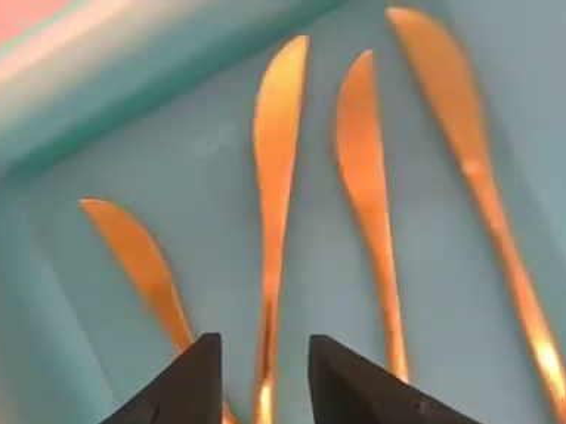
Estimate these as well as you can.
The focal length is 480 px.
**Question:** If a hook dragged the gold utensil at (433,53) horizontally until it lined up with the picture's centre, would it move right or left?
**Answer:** left

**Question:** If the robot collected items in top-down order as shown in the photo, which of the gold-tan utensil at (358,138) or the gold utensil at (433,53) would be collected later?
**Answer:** the gold-tan utensil

